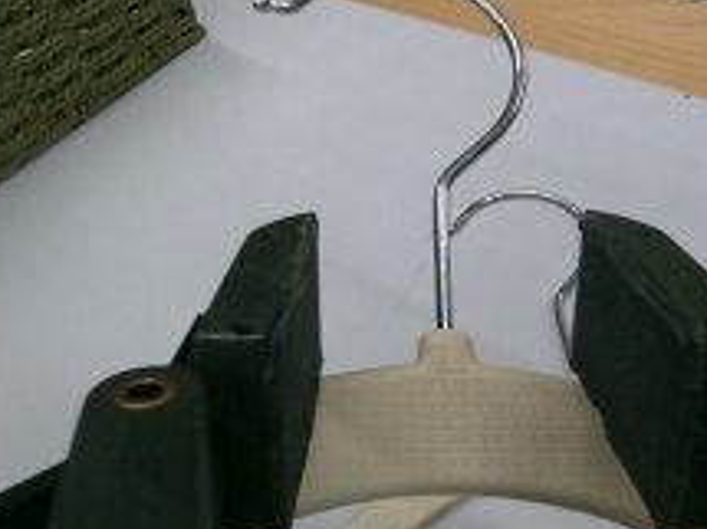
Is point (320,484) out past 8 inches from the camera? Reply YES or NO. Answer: NO.
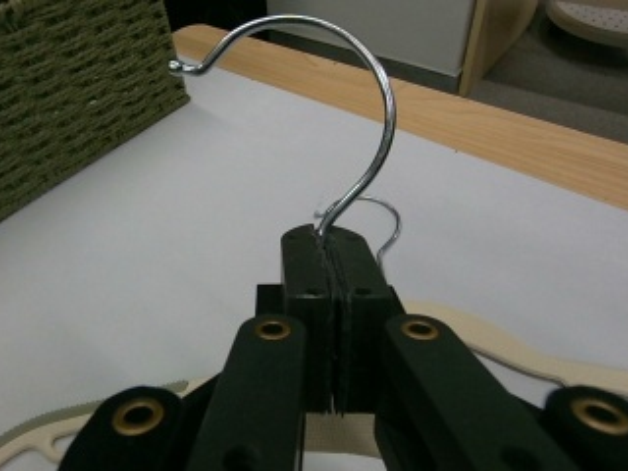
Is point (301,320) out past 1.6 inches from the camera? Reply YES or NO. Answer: YES.
